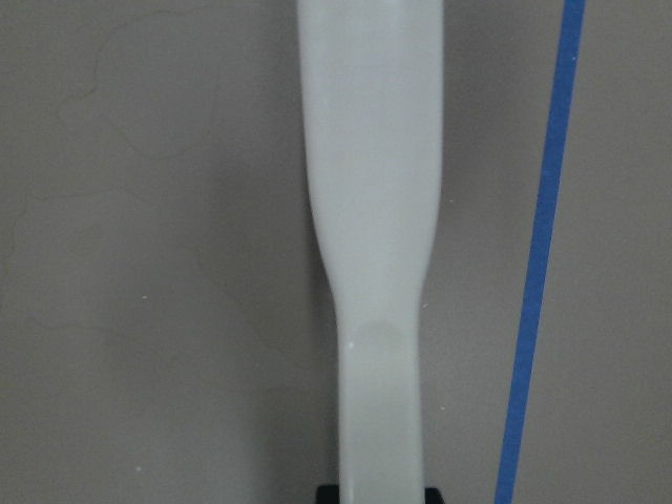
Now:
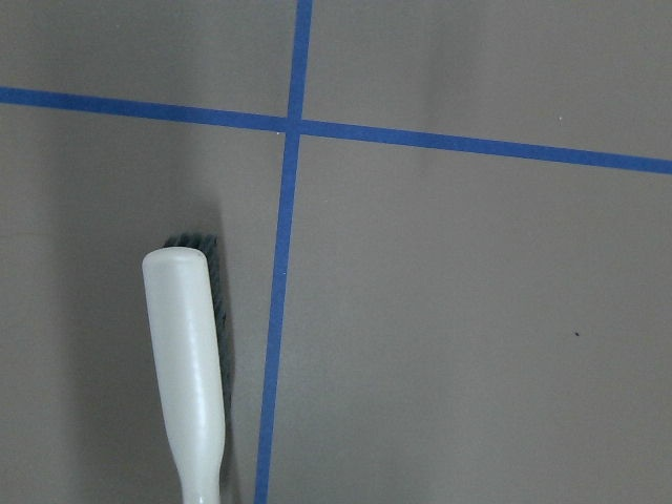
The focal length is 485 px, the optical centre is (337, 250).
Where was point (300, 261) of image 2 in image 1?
[598, 38]
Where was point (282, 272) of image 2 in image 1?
[571, 56]
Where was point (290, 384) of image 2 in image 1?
[570, 234]
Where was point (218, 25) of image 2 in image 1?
out of view
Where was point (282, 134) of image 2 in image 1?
out of view
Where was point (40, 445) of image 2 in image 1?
[218, 323]
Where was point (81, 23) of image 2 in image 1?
out of view
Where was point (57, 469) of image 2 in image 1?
[239, 359]
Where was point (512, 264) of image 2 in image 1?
out of view
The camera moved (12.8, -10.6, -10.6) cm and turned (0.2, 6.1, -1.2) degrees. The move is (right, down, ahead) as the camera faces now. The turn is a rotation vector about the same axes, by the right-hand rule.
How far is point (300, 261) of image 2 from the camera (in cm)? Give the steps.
Same point in image 1: (598, 38)
Lens distortion: small
Corrected for the turn = (598, 38) rotated by (-0.2, -6.1, 1.2) degrees = (539, 55)
Disparity in x = 539 − 300 = 239 px
Pixels from centre = 539 − 337 = 202 px
Depth = (focal length × move right − pixels from centre × move ahead) ÷ disparity = (485 × 12.8 − 202 × (-10.6)) ÷ 239 = (6208 − (-2141.2)) ÷ 239 = 8349.2 ÷ 239 = 34.9 cm
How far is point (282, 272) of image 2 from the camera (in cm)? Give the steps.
Same point in image 1: (571, 56)
Lens distortion: small
Corrected for the turn = (571, 56) rotated by (-0.2, -6.1, 1.2) degrees = (514, 71)
Disparity in x = 514 − 282 = 232 px
Pixels from centre = 514 − 337 = 177 px
Depth = (focal length × move right − pixels from centre × move ahead) ÷ disparity = (485 × 12.8 − 177 × (-10.6)) ÷ 232 = (6208 − (-1876.2)) ÷ 232 = 8084.2 ÷ 232 = 34.8 cm
